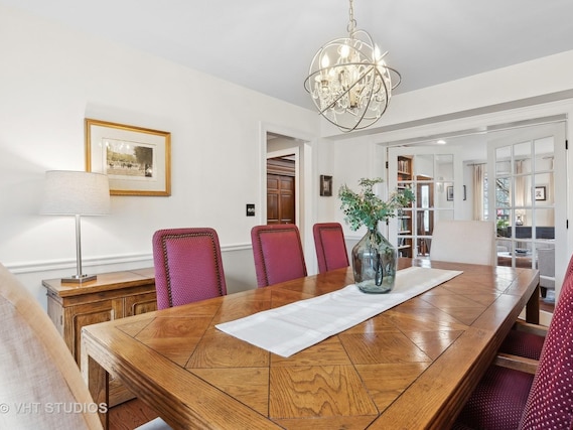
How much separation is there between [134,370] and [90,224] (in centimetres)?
171

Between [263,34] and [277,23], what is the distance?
169mm

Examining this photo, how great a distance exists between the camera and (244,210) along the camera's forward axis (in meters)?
3.18

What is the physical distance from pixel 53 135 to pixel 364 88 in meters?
1.91

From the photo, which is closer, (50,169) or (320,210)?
(50,169)

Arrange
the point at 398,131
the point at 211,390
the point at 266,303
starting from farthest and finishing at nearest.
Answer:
the point at 398,131, the point at 266,303, the point at 211,390

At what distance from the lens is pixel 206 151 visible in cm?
289

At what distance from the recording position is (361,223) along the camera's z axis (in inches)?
61.1

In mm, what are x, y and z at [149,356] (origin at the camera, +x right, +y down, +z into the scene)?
(-362, 376, 875)

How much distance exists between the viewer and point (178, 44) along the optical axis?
2.41 m

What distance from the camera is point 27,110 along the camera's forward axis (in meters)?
1.98

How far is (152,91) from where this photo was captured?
254cm

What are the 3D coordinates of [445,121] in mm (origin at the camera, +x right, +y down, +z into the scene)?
(1615, -950, 3356)

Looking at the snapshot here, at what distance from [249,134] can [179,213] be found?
1.08 m

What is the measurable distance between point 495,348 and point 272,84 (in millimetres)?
2778

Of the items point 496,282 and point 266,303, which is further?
point 496,282

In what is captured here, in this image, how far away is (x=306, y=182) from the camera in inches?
160

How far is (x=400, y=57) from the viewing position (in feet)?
8.62

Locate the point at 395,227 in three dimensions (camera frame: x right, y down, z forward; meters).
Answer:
(1.32, 0.15, 4.03)

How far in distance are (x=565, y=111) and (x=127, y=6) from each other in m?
3.35

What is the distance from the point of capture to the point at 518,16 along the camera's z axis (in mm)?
2068

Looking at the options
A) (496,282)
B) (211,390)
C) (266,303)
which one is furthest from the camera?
(496,282)

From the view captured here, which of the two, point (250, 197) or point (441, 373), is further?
point (250, 197)
